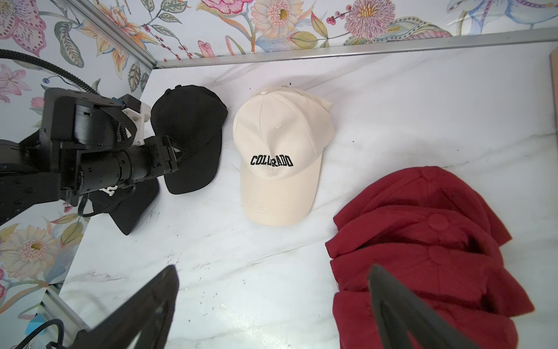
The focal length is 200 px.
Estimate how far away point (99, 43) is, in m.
0.595
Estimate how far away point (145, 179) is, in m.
0.352
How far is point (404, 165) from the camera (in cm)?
32.6
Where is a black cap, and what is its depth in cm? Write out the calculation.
Location: (189, 112)
Edge pixels: (182, 86), (205, 185)
Apparent size = √((205 − 182)² + (185 − 86)²) = 102 px
True size ≈ 23.4 cm
Depth = focal length × true size ÷ apparent size = 200 × 23.4 ÷ 102 = 45.9 cm
